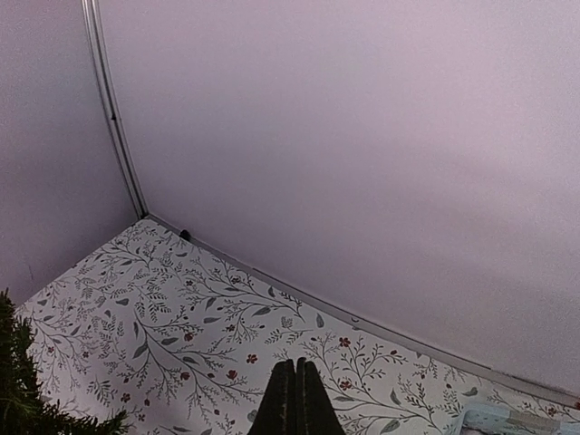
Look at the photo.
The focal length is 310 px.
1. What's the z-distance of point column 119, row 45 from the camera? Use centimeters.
Approximately 51.8 cm.
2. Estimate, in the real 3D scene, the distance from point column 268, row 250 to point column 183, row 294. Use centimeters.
Approximately 18.4 cm.
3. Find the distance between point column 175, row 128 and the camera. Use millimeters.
Approximately 542 mm.
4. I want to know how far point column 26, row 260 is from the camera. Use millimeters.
Approximately 550 mm.
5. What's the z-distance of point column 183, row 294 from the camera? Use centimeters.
Approximately 54.9 cm.
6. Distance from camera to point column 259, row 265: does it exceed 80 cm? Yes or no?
No.
